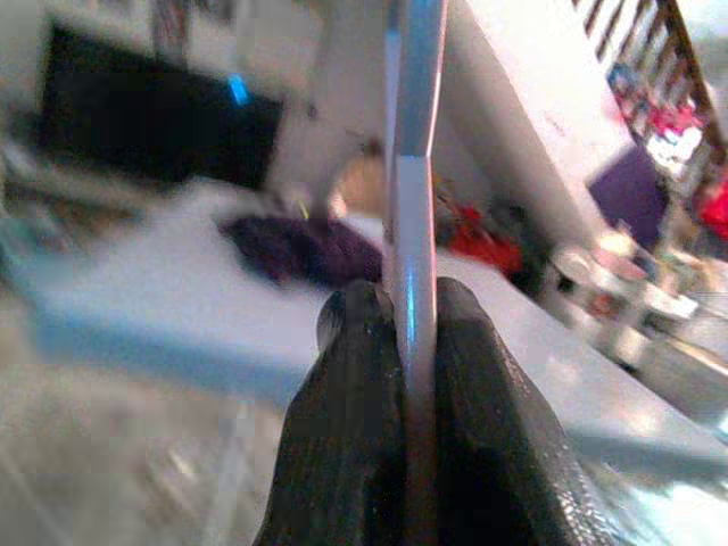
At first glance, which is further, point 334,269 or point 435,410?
point 334,269

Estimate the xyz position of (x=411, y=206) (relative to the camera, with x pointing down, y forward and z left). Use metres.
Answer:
(-0.011, 0.082, -0.008)

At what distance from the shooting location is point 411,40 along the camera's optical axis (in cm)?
7.9

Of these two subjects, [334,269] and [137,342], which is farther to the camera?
[334,269]

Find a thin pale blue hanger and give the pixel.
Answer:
(411, 148)

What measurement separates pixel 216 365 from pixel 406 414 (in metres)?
0.35

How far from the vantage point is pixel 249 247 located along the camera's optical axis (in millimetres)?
572

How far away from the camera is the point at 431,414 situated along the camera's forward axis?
68 mm

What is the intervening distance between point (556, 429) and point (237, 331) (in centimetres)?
36.6

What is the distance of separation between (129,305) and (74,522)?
814 millimetres

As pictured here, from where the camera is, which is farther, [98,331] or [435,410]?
[98,331]

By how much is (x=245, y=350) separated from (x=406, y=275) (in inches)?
13.27

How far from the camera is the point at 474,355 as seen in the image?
0.223 feet

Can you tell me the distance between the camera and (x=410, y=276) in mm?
77

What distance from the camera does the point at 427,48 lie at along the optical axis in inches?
3.13

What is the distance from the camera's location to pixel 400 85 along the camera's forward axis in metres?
0.08

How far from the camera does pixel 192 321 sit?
0.39 meters

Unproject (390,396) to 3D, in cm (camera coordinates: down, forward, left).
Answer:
(1.7, 6.2, -0.3)
